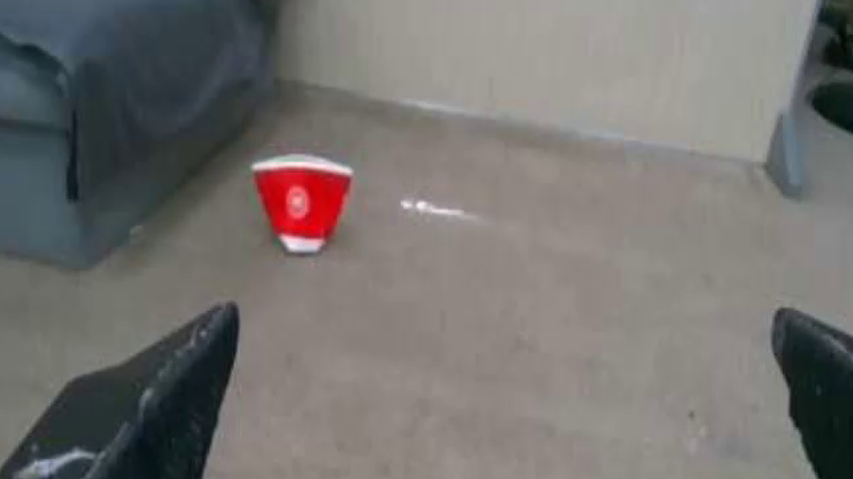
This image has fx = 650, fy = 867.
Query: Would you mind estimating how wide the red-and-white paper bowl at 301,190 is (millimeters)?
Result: 128 millimetres.
